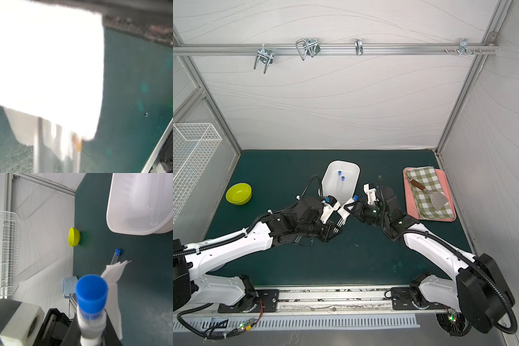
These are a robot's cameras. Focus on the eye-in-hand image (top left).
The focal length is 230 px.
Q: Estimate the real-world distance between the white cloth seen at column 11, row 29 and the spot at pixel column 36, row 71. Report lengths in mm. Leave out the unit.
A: 13
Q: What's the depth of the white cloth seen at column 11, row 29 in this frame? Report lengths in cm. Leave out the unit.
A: 6
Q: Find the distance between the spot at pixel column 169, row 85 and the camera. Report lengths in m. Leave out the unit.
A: 0.39
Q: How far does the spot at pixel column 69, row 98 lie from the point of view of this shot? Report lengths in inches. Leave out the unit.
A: 3
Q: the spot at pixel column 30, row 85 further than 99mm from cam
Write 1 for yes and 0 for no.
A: 0
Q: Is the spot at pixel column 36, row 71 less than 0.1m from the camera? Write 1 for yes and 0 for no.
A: 1
